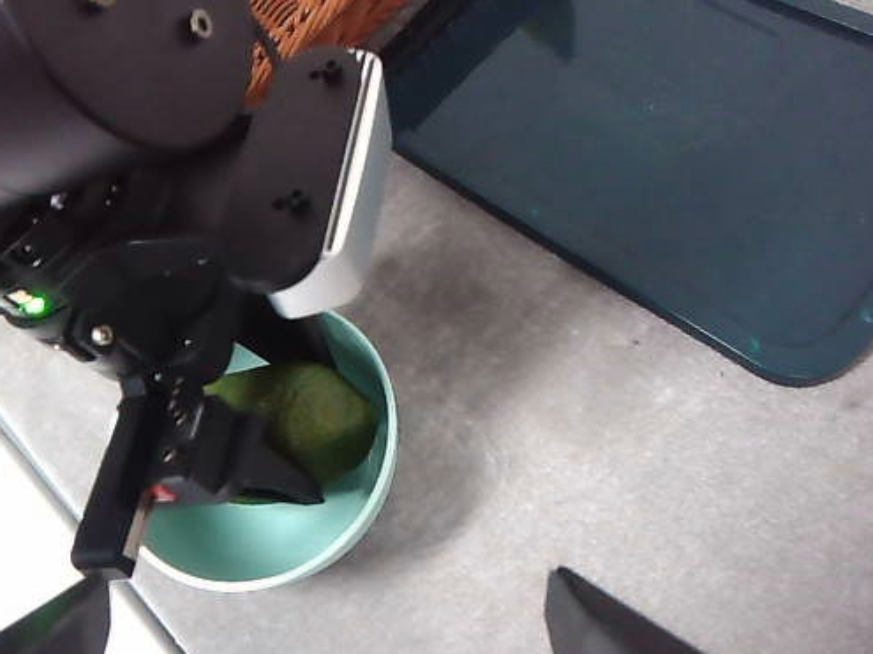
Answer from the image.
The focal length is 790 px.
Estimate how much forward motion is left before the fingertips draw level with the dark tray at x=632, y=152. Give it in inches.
11 inches
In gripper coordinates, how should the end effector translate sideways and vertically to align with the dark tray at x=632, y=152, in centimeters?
Right: 14 centimeters; up: 5 centimeters
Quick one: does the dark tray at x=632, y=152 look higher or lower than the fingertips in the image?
Higher
